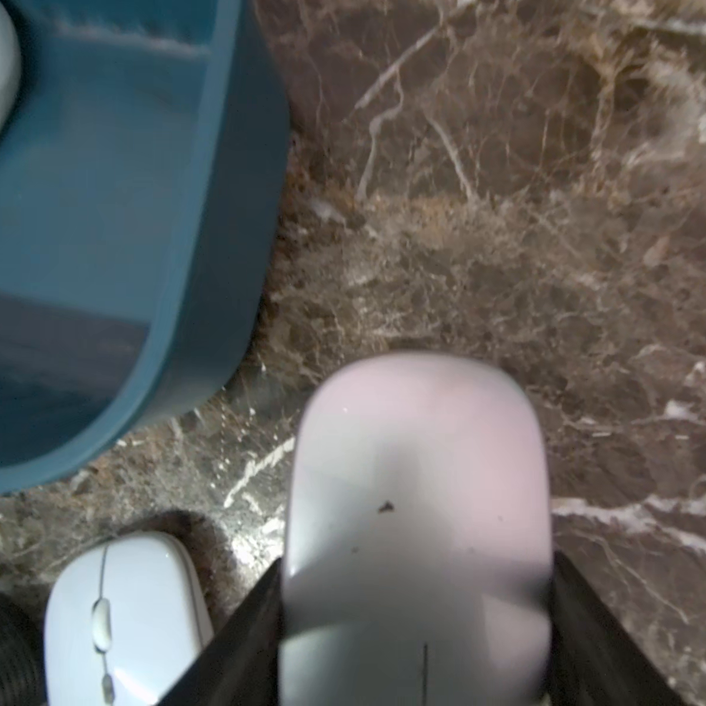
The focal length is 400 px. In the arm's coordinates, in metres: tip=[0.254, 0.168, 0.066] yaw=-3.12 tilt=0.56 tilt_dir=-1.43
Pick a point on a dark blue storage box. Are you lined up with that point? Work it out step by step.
Dark blue storage box: pixel (57, 277)
Where the gripper would land: (414, 579)
Error right in the image ≈ -0.152 m
Error up in the image ≈ 0.085 m
Image right, in the arm's axes = (cos(yaw), sin(yaw)) = (cos(-3.12), sin(-3.12)) = (-1.000, -0.022)
Image up, in the arm's axes = (-sin(yaw), cos(yaw)) = (0.022, -1.000)
Move = error right × image right + error up × image up = -0.152 × (-1.000, -0.022) + 0.085 × (0.022, -1.000) = (0.154, -0.082) m
Goal = tip + move = (0.254, 0.168) + (0.154, -0.082) = (0.408, 0.086) m
Length of the move = √(0.154² + (-0.082)²) = 0.174 m
Lined up (within 0.02 m)? 0.174 ≥ 0.02, so no
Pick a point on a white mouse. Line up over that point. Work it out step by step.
White mouse: pixel (128, 628)
Where the gripper would land: (414, 579)
Error right in the image ≈ -0.101 m
Error up in the image ≈ -0.033 m
Image right, in the arm's axes = (cos(yaw), sin(yaw)) = (cos(-3.12), sin(-3.12)) = (-1.000, -0.022)
Image up, in the arm's axes = (-sin(yaw), cos(yaw)) = (0.022, -1.000)
Move = error right × image right + error up × image up = -0.101 × (-1.000, -0.022) + (-0.033) × (0.022, -1.000) = (0.100, 0.035) m
Goal = tip + move = (0.254, 0.168) + (0.100, 0.035) = (0.354, 0.203) m
Length of the move = √(0.100² + 0.035²) = 0.106 m
Lined up to begin with (within 0.02 m)? 0.106 ≥ 0.02, so no
